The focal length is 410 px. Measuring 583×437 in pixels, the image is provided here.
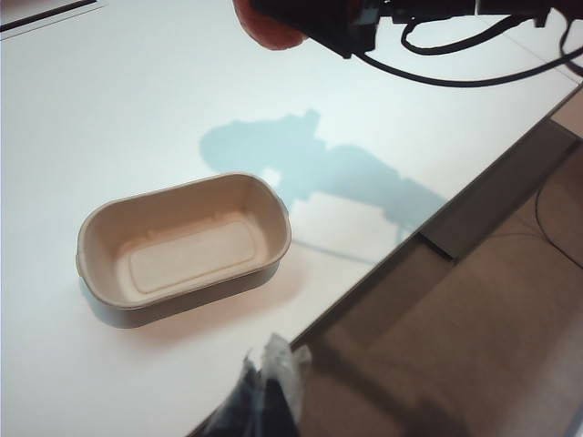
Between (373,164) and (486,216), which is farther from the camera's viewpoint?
(486,216)

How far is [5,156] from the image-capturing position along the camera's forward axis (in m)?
0.461

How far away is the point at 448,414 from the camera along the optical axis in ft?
3.627

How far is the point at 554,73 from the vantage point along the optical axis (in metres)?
0.682

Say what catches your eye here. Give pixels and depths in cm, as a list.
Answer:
- orange (269, 26): 32.1 cm
- beige lunchbox (91, 232): 38.2 cm

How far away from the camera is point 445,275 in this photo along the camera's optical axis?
131.3cm

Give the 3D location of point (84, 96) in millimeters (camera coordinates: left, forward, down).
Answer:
(269, 520, -155)

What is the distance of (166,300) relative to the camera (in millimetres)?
402

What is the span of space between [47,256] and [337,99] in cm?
40.1

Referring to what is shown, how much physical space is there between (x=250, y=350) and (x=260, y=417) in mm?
321

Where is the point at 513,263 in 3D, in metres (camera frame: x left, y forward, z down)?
(-0.707, 1.373, 0.145)

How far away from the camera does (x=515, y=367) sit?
3.925 ft

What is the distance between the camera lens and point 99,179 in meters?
0.461

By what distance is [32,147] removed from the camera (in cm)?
47.1

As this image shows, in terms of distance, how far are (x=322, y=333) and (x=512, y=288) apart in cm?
64.2

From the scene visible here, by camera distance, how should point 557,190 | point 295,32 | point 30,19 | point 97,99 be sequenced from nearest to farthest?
point 295,32, point 97,99, point 30,19, point 557,190

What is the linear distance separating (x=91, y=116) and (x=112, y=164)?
79 mm

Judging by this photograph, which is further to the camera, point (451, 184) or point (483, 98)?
point (483, 98)
